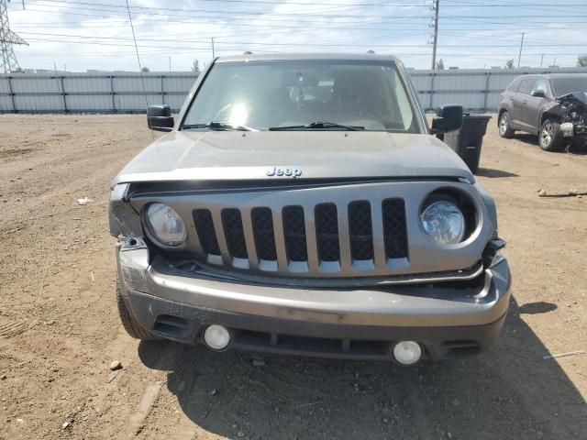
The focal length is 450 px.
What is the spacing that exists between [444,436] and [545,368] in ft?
3.38

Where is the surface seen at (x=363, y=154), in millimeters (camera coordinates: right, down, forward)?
(377, -353, 2412)

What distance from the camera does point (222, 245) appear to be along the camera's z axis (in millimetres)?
2219

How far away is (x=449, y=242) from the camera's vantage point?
85.5 inches

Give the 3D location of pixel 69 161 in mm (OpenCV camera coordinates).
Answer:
(-5008, -1301, 10016)

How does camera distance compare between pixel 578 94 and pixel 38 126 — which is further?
pixel 38 126

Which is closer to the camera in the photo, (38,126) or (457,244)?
(457,244)

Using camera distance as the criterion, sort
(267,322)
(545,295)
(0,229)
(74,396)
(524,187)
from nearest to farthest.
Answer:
(267,322) → (74,396) → (545,295) → (0,229) → (524,187)

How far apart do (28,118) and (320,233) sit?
25.1 m

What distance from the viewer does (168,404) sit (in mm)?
2500

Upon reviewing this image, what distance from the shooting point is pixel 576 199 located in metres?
7.11

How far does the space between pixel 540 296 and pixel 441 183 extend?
2.34 meters

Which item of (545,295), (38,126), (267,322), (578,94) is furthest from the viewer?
(38,126)

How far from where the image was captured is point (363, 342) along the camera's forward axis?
2.15m

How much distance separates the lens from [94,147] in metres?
12.5

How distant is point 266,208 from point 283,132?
107cm

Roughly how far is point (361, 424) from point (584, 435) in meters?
1.13

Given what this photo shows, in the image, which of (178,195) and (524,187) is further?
(524,187)

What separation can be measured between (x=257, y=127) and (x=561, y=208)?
542 cm

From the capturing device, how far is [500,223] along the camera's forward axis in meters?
5.80

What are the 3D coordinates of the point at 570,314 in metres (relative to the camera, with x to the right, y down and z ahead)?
(2.17, 0.74, 3.51)

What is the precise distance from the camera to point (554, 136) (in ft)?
36.2

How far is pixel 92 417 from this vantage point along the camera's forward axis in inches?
94.0
